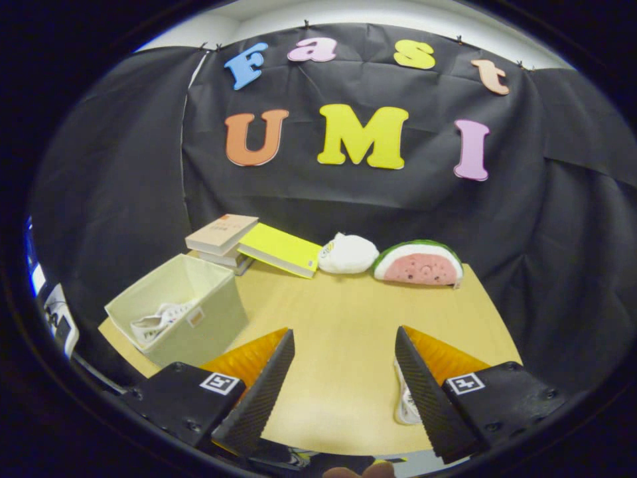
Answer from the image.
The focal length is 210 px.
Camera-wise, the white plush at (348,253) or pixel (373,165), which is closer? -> The white plush at (348,253)
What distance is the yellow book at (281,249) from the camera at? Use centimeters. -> 71.0 centimetres
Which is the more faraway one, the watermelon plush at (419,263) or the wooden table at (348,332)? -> The watermelon plush
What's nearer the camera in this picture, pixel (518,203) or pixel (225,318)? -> Pixel (225,318)
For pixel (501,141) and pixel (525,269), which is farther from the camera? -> Pixel (525,269)
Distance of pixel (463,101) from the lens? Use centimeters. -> 55.4 centimetres
